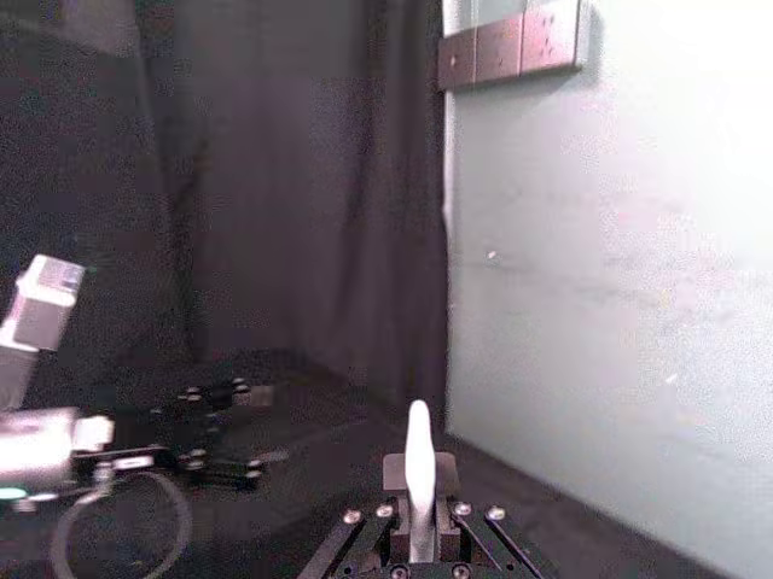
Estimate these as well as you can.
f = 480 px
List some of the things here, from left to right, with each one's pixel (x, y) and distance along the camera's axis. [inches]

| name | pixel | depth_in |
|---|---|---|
| black curtain | [301, 141] | 32.7 |
| metal switch panel | [457, 52] | 32.3 |
| metal switch panel | [499, 44] | 29.8 |
| metal switch panel | [554, 34] | 27.1 |

